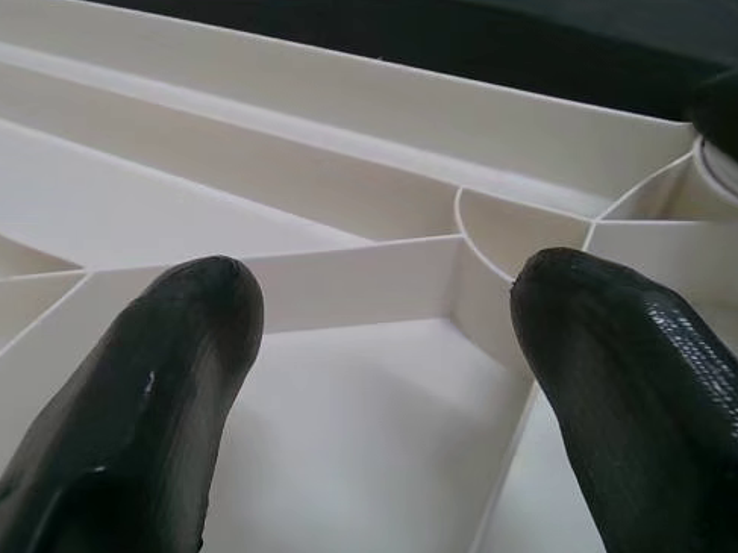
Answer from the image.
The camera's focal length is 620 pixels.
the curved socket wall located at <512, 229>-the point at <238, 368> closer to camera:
The point at <238, 368>.
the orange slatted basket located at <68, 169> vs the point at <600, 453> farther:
Not visible.
